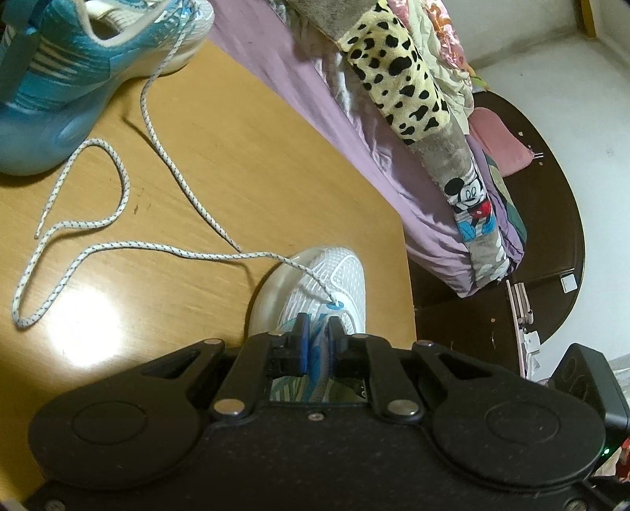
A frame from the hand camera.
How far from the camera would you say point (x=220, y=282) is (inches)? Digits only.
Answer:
8.2
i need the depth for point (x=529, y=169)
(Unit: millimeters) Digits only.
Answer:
1336
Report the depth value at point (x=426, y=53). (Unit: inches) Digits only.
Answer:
41.1
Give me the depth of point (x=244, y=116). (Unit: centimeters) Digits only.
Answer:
29.1
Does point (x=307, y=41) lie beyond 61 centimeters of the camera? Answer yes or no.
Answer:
no
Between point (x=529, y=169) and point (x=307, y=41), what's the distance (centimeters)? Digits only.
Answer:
161.0
